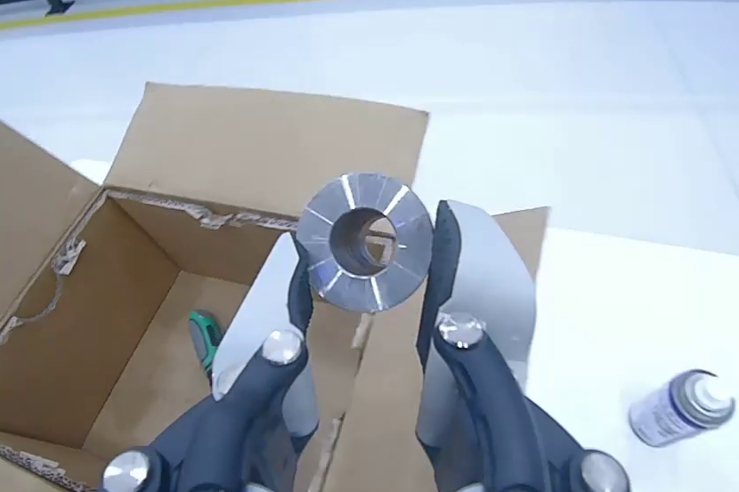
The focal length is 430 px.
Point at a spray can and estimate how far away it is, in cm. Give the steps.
Location: (695, 402)
Edges: (671, 379), (690, 436)
Span in pixels = sqrt((690 - 671)**2 + (436 - 379)**2) = 60 px
Actual span ~ 4.6 cm
Distance = focal length * actual span / span in pixels = 430 * 4.6 / 60 = 33.0 cm
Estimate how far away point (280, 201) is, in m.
0.372
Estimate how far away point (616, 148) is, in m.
1.340
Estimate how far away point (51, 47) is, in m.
2.155
